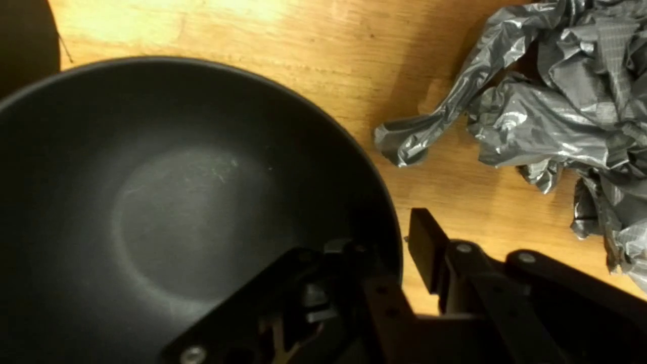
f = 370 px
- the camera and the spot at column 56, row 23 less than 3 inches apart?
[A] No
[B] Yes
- [A] No
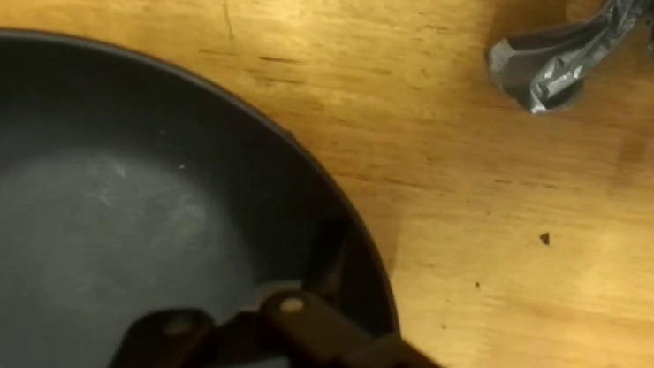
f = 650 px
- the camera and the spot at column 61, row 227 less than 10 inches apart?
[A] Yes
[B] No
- [A] Yes
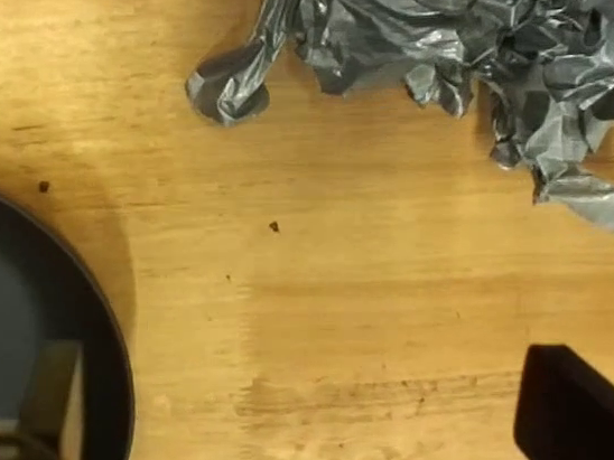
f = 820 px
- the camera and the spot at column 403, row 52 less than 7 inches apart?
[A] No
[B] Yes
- [A] No
